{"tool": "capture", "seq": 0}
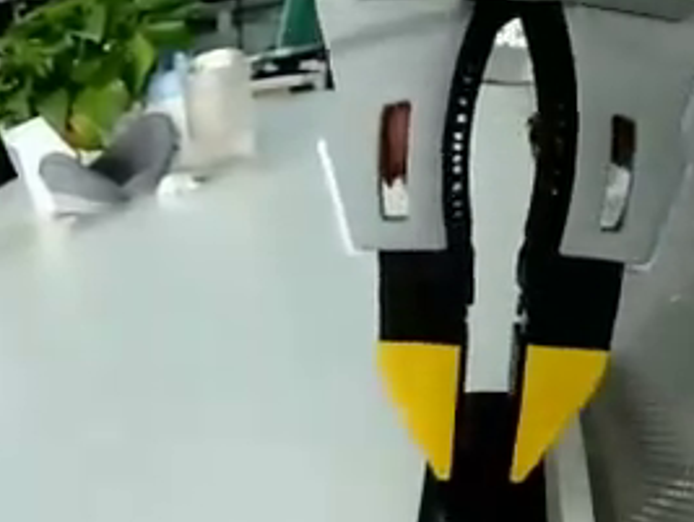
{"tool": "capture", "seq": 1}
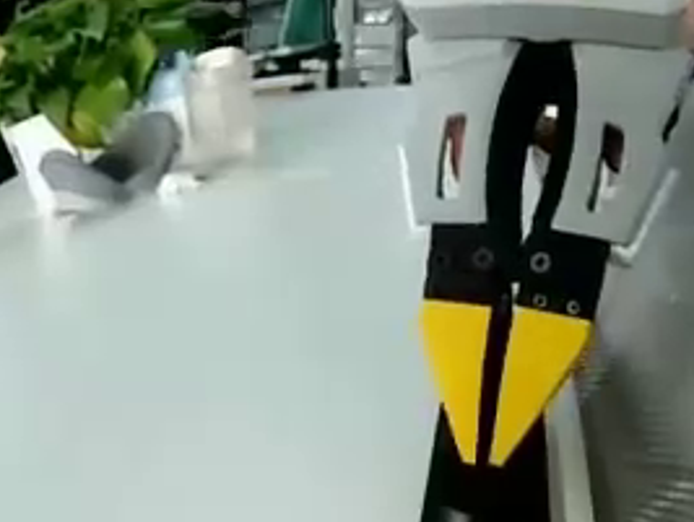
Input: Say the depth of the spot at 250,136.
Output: Estimated at 663mm.
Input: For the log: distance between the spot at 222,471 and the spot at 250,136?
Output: I'd say 531mm.
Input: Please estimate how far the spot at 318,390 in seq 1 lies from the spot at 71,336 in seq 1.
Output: It's about 182mm.
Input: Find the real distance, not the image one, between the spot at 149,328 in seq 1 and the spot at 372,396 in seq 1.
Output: The distance is about 152mm.
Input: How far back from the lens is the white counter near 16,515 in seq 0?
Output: About 180mm.
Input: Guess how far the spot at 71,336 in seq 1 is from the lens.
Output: Somewhere near 311mm.
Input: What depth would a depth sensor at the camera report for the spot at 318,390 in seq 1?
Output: Maybe 227mm.
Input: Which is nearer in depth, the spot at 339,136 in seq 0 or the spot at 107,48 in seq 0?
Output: the spot at 339,136 in seq 0
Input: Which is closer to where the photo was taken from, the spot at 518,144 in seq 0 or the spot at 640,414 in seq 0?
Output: The spot at 640,414 in seq 0 is closer to the camera.
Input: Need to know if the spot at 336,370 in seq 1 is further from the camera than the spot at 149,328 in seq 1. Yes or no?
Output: No
